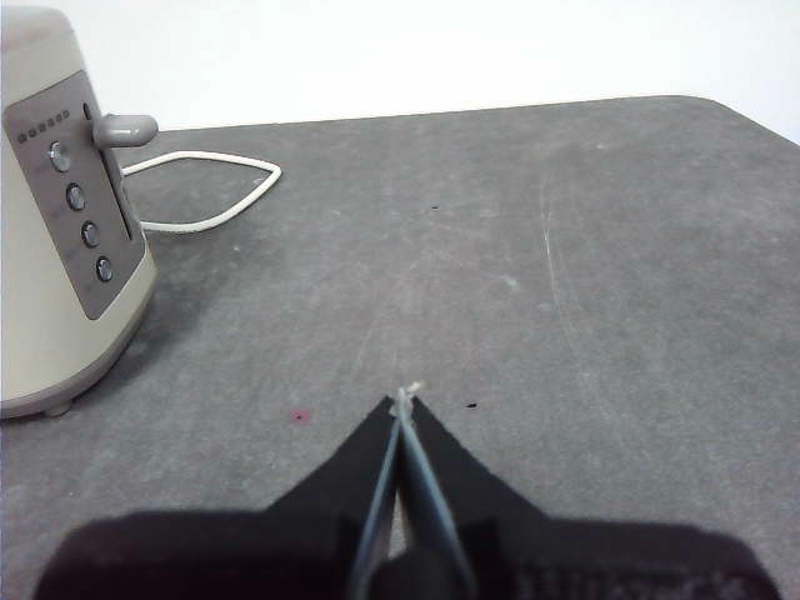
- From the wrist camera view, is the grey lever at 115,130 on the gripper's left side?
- Yes
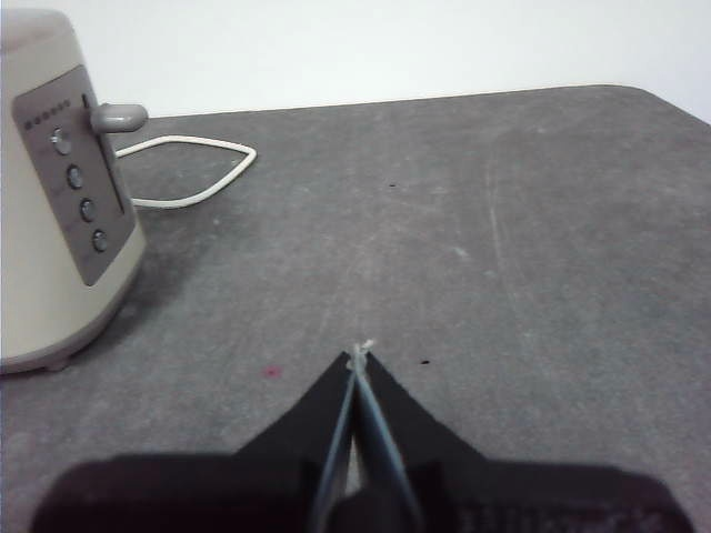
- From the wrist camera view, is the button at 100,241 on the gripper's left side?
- Yes
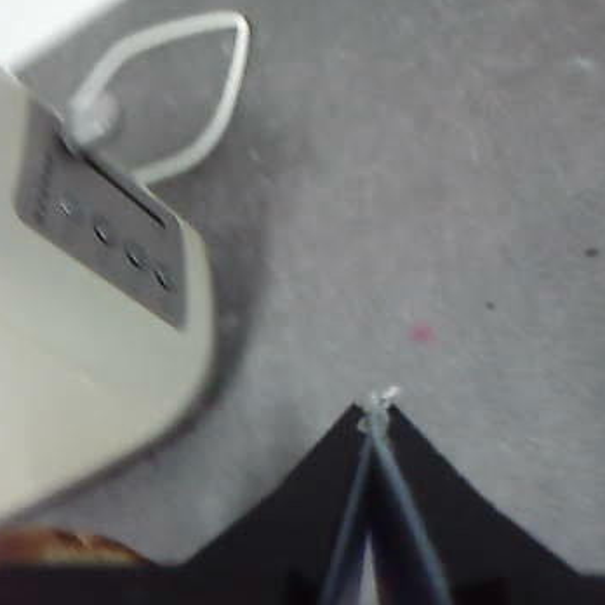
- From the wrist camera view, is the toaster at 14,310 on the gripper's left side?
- Yes
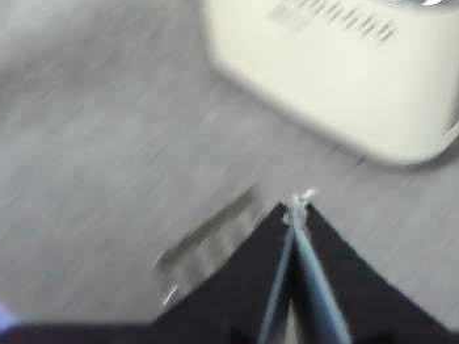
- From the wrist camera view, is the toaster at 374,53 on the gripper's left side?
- No
